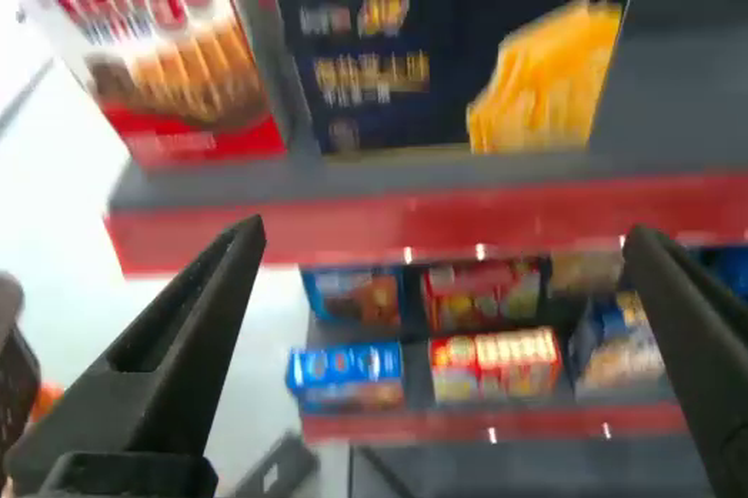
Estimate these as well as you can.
Against the cracker box at pixel <154, 54>, is the blue biscuit box at pixel <347, 377> positioned right or left in this shot?
A) left
B) right
B
Would a robot that picked up the cracker box at pixel <154, 54> and carried it to the blue biscuit box at pixel <347, 377> need to move it farther from the camera or closer to the camera?
A) farther
B) closer
A
